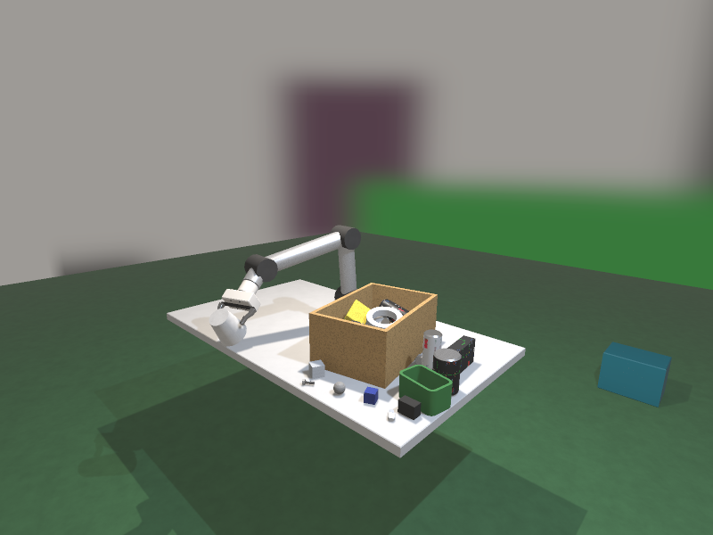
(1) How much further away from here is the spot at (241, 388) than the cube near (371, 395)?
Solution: Just about 1.22 m.
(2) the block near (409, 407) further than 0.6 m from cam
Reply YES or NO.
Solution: YES
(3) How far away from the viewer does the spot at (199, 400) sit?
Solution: I'd estimate 2.17 m.
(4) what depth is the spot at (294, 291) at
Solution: Looks like 2.01 m.
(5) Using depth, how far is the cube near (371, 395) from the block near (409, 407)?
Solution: approx 0.11 m
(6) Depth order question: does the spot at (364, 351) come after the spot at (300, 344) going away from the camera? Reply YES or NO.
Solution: NO
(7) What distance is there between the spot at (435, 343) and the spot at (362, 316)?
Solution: ~0.25 m
